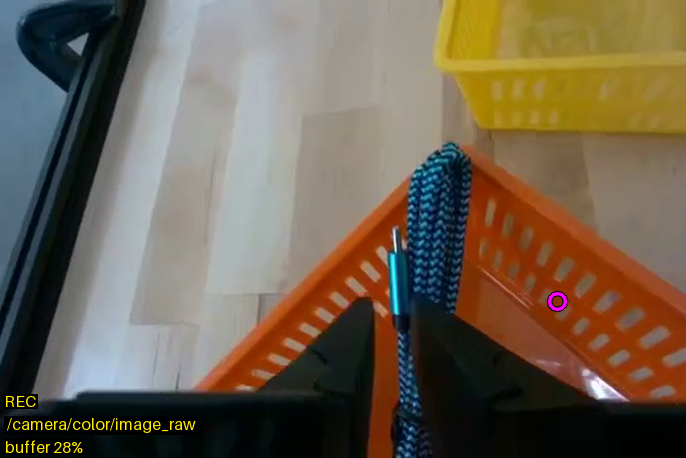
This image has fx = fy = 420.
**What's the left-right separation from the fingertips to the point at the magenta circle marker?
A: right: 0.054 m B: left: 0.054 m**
A: right: 0.054 m

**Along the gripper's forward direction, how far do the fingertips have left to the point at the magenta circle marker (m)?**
0.021 m

